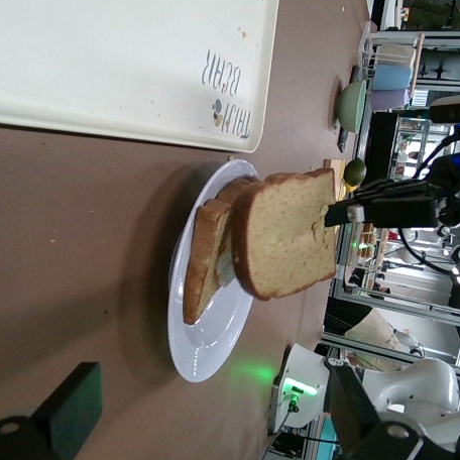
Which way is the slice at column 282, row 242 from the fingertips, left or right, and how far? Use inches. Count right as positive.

1.8

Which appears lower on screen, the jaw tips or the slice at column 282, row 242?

the jaw tips

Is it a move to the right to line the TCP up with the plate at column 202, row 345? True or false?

false

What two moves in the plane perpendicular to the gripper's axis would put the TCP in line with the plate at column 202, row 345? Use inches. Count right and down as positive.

(-1.2, 2.4)

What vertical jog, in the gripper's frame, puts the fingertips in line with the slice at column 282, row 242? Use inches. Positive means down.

-1.7

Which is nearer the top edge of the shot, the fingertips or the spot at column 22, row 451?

the fingertips

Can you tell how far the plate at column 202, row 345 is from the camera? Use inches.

15.1

